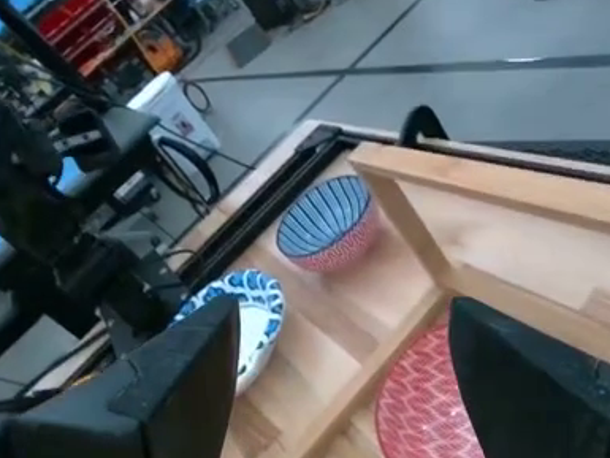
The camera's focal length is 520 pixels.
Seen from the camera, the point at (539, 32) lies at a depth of 243 cm.
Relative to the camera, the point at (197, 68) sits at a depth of 572 cm.
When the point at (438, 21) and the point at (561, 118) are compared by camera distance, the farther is the point at (438, 21).
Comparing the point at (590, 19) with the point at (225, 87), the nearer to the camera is the point at (590, 19).
